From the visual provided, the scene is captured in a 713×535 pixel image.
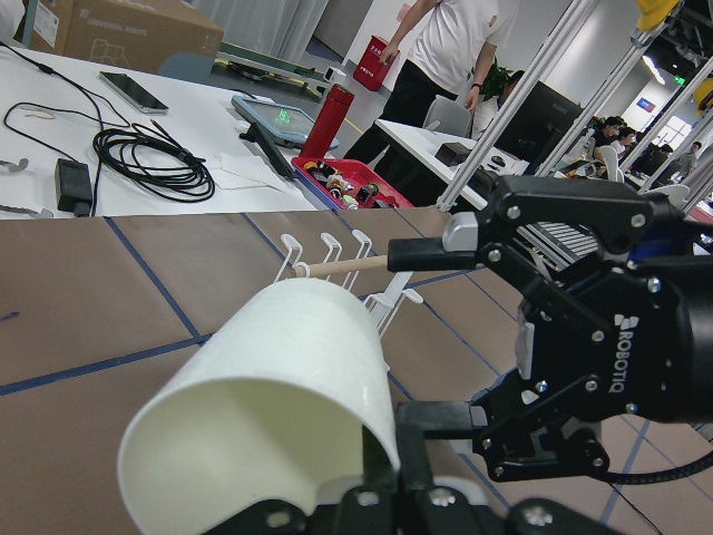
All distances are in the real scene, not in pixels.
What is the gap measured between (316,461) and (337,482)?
0.036ft

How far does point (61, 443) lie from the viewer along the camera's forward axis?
442 mm

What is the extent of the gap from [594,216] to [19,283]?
57.1 cm

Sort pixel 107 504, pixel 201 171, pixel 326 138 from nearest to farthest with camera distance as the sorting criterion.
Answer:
pixel 107 504 → pixel 201 171 → pixel 326 138

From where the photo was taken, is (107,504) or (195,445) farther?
(107,504)

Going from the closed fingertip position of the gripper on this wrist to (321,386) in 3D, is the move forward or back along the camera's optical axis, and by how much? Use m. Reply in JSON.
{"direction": "back", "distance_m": 0.037}

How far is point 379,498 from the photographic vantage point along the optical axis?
113 mm

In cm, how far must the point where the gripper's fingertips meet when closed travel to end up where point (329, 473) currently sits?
3.4

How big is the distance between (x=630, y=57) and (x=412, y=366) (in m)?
1.454

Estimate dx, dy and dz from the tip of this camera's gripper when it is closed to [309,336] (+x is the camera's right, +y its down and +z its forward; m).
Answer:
(-0.027, -0.039, -0.014)

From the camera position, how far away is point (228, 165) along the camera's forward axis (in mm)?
1166

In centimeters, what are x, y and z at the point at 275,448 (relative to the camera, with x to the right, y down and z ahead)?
(-2.9, 6.2, 17.9)

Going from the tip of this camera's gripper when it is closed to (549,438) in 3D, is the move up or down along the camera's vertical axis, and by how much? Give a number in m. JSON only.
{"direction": "down", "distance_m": 0.028}

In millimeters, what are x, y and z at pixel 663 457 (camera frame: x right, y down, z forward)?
(570, 352, 965)

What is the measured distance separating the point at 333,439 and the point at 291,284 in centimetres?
5.8

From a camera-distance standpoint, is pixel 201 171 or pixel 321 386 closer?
pixel 321 386

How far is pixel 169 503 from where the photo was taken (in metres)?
0.145

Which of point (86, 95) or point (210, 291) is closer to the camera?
point (210, 291)

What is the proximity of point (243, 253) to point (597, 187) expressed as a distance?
64.8 centimetres

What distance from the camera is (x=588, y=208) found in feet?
0.669

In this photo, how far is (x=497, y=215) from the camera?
8.18 inches

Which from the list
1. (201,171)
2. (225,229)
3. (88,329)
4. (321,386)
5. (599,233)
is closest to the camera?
(321,386)

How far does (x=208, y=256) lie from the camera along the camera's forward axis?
74.8 centimetres

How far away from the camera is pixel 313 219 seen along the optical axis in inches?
39.76

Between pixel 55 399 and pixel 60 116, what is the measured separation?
72.1 cm

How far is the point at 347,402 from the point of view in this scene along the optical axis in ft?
0.406

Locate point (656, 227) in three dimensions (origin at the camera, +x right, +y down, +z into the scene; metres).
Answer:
(0.136, -0.019, 0.236)
